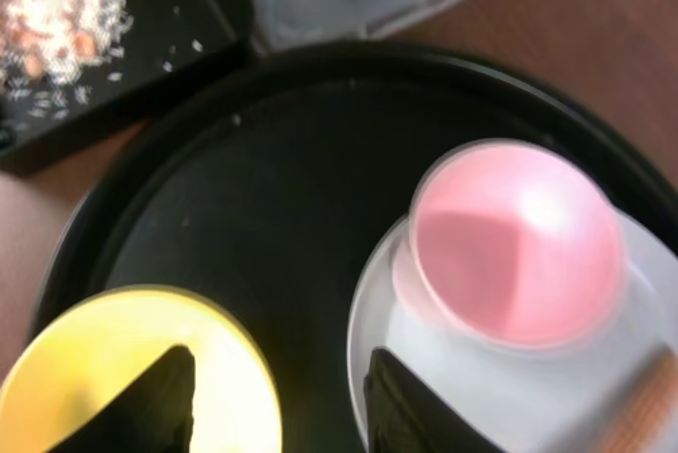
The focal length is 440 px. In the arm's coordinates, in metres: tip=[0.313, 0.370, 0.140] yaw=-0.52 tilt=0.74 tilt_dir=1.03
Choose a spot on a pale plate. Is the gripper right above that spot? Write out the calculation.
Pale plate: pixel (538, 399)
Where the gripper would land: (272, 358)
Gap right in the picture ≈ 0.145 m
Gap up in the picture ≈ -0.021 m
Picture right, in the arm's axes = (cos(yaw), sin(yaw)) = (cos(-0.52), sin(-0.52)) = (0.868, -0.497)
Picture up, in the arm's axes = (-sin(yaw), cos(yaw)) = (0.497, 0.868)
Move = gap right × picture right + gap up × picture up = 0.145 × (0.868, -0.497) + (-0.021) × (0.497, 0.868) = (0.115, -0.090) m
Goal = tip + move = (0.313, 0.370) + (0.115, -0.090) = (0.428, 0.280) m
Distance to move = √(0.115² + (-0.090)²) = 0.146 m
Lined up (within 0.02 m)? 0.146 ≥ 0.02, so no
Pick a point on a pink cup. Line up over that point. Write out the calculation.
Pink cup: pixel (546, 231)
Where the gripper would land: (272, 358)
Gap right in the picture ≈ 0.108 m
Gap up in the picture ≈ 0.049 m
Picture right, in the arm's axes = (cos(yaw), sin(yaw)) = (cos(-0.52), sin(-0.52)) = (0.868, -0.497)
Picture up, in the arm's axes = (-sin(yaw), cos(yaw)) = (0.497, 0.868)
Move = gap right × picture right + gap up × picture up = 0.108 × (0.868, -0.497) + 0.049 × (0.497, 0.868) = (0.118, -0.011) m
Goal = tip + move = (0.313, 0.370) + (0.118, -0.011) = (0.431, 0.359) m
Distance to move = √(0.118² + (-0.011)²) = 0.119 m
Lined up before moving (within 0.02 m)? 0.119 ≥ 0.02, so no
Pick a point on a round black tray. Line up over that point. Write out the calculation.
Round black tray: pixel (243, 207)
Where the gripper would land: (272, 358)
Gap right in the picture ≈ -0.019 m
Gap up in the picture ≈ 0.088 m
Picture right, in the arm's axes = (cos(yaw), sin(yaw)) = (cos(-0.52), sin(-0.52)) = (0.868, -0.497)
Picture up, in the arm's axes = (-sin(yaw), cos(yaw)) = (0.497, 0.868)
Move = gap right × picture right + gap up × picture up = -0.019 × (0.868, -0.497) + 0.088 × (0.497, 0.868) = (0.027, 0.086) m
Goal = tip + move = (0.313, 0.370) + (0.027, 0.086) = (0.340, 0.456) m
Distance to move = √(0.027² + 0.086²) = 0.090 m
Lined up before moving (within 0.02 m)? 0.090 ≥ 0.02, so no
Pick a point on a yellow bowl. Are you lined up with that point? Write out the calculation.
Yellow bowl: pixel (106, 340)
Where the gripper would land: (272, 358)
Gap right in the picture ≈ -0.084 m
Gap up in the picture ≈ 0.007 m
Picture right, in the arm's axes = (cos(yaw), sin(yaw)) = (cos(-0.52), sin(-0.52)) = (0.868, -0.497)
Picture up, in the arm's axes = (-sin(yaw), cos(yaw)) = (0.497, 0.868)
Move = gap right × picture right + gap up × picture up = -0.084 × (0.868, -0.497) + 0.007 × (0.497, 0.868) = (-0.069, 0.048) m
Goal = tip + move = (0.313, 0.370) + (-0.069, 0.048) = (0.244, 0.418) m
Distance to move = √((-0.069)² + 0.048²) = 0.084 m
Lined up (within 0.02 m)? 0.084 ≥ 0.02, so no
